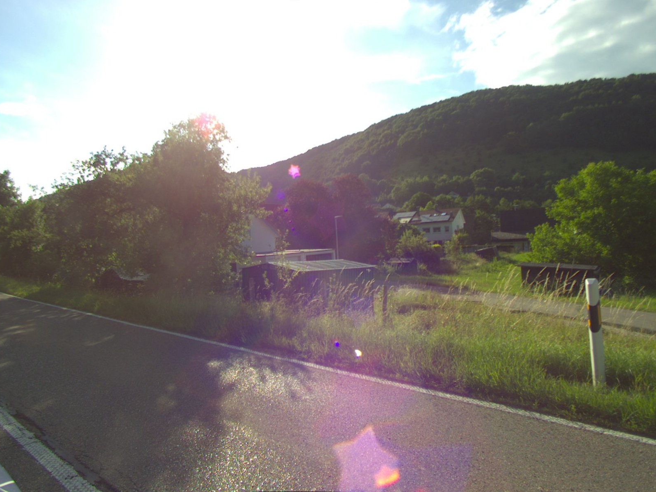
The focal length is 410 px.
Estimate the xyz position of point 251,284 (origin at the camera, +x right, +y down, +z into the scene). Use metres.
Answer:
(-2.16, 1.05, 11.43)

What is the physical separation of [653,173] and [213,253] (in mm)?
33204

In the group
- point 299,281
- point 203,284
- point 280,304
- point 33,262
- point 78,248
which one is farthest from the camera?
point 33,262

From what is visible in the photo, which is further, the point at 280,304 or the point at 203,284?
the point at 203,284

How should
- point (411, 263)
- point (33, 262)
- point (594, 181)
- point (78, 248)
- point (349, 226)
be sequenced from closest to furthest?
1. point (78, 248)
2. point (33, 262)
3. point (594, 181)
4. point (349, 226)
5. point (411, 263)

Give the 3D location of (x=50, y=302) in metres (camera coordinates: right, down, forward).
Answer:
(-8.12, 1.62, 11.38)

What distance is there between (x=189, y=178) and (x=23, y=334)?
17.9 feet

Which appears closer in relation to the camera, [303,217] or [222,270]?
[222,270]

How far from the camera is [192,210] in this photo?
10925mm

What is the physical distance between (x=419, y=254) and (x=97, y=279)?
3605cm

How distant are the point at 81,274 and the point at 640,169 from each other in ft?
119

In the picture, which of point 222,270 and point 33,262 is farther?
point 33,262

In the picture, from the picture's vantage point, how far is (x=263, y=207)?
12492 millimetres

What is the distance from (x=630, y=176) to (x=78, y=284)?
34346 mm

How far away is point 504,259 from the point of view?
56.1 m

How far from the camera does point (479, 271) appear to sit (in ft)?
148

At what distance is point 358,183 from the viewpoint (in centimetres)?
4161

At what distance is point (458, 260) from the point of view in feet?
179

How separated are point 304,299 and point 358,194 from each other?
3222cm

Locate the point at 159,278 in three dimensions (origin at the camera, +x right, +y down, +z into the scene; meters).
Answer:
(-4.67, 0.87, 10.98)

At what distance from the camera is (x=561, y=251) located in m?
30.1

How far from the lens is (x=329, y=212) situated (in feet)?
130

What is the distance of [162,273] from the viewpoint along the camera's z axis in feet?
37.6
